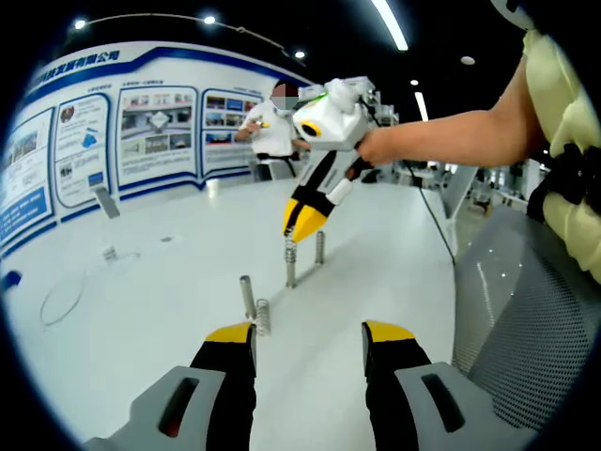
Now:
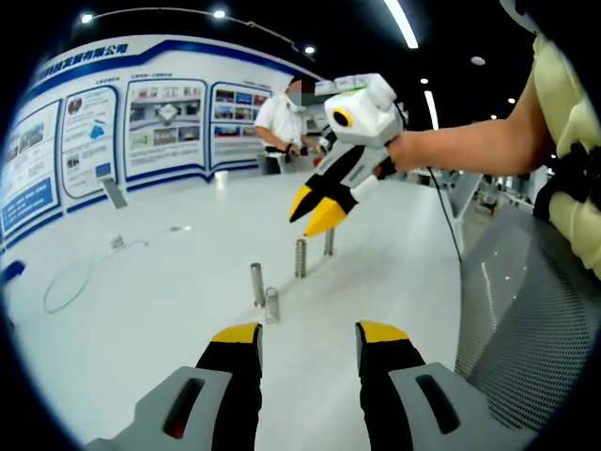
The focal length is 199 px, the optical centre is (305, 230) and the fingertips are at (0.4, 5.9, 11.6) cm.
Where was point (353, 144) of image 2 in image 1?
[327, 150]
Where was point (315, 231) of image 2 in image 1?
[301, 237]
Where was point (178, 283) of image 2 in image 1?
[171, 295]
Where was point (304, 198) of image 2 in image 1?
[291, 209]
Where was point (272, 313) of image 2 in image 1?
[264, 324]
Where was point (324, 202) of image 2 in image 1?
[305, 210]
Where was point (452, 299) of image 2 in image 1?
[446, 302]
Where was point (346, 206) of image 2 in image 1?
[325, 210]
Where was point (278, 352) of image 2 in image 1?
[272, 363]
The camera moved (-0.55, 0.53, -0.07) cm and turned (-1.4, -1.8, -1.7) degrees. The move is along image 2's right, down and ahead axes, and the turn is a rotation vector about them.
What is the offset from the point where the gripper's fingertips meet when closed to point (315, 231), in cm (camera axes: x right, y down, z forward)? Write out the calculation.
In image 1: (301, 237)
Lens distortion: small
Corrected for the turn = (301, 237) rotated by (1.4, 1.8, 1.7) degrees = (307, 232)
Shift in x = 307 - 315 = -8 px, too small to triangulate
Estimated depth ~ 21.4 cm
Right of the camera = (x - centre x) * depth / focal length = (315 - 305) * 21.4 / 199 = 1.1 cm
Down from the camera = (y - centre y) * depth / focal length = (231 - 230) * 21.4 / 199 = 0.1 cm
Offset = (right, down, depth) - fingertips = (1.1, 0.1, 21.4) - (0.4, 5.9, 11.6) = (0.7, -5.8, 9.8) cm
If I closed now, would that point be between the fingertips? no
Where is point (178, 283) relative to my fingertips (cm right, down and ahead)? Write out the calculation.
In image 1: (171, 295)
Lens distortion: too large to triangulate
Estimated depth ~ 24.9 cm
Right of the camera ~ -19.0 cm
Down from the camera ~ 8.0 cm
Offset = (right, down, depth) - fingertips = (-19.0, 8.0, 24.9) - (0.4, 5.9, 11.6) = (-19.4, 2.1, 13.3) cm
If I closed now, would that point be between the fingertips? no
